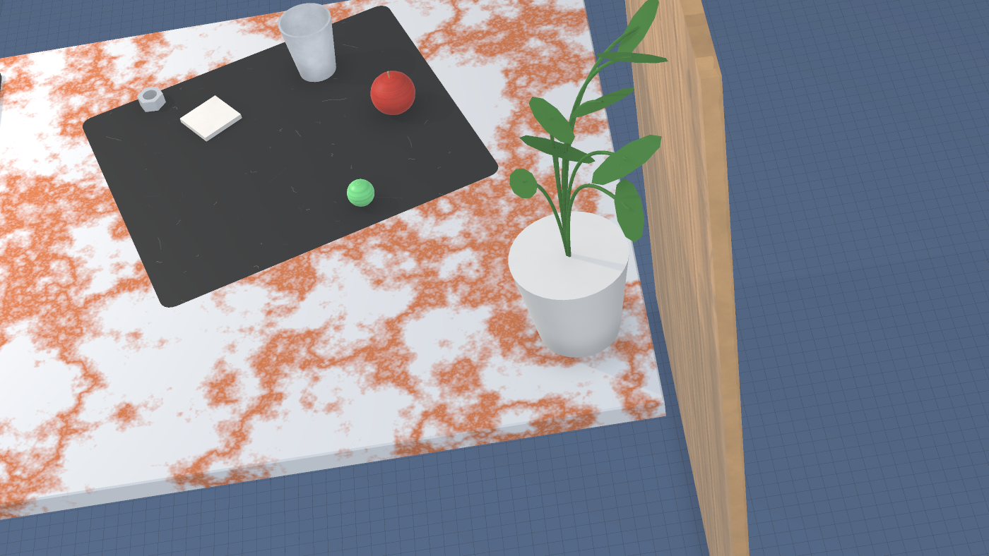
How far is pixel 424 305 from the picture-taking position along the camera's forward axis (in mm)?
2178

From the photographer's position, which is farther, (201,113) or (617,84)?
(617,84)

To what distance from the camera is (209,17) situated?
388.4 centimetres

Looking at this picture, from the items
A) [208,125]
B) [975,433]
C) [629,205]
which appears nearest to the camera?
[629,205]

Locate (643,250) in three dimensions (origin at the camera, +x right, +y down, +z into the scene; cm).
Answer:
(27.1, -5.1, 323.6)

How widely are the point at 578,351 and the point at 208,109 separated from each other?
711 mm

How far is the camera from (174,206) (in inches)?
92.92

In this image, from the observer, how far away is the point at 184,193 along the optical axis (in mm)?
2374

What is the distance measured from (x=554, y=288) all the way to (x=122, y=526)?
1.258 m

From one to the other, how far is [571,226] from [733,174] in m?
1.331

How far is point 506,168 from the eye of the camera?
91.46 inches

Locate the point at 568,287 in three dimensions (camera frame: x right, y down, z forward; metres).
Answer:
(0.083, 0.011, 1.996)

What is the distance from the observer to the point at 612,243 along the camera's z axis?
2033 mm

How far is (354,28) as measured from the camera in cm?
256.4

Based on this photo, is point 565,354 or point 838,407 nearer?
point 565,354

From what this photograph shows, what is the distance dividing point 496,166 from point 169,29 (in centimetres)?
174.6

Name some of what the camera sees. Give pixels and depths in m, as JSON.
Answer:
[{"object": "tile", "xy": [210, 118], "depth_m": 2.461}, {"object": "nut", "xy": [151, 99], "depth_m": 2.491}]

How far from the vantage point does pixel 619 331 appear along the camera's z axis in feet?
6.913
